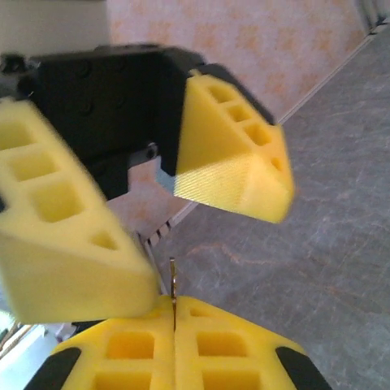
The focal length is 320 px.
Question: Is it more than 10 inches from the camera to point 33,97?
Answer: No.

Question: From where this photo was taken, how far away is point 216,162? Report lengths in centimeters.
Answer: 13 centimeters.

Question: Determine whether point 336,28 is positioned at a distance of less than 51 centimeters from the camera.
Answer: No.

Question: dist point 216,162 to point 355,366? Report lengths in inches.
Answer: 12 inches.

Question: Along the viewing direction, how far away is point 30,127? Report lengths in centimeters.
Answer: 8 centimeters.

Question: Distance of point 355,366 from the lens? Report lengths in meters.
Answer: 0.32 meters.

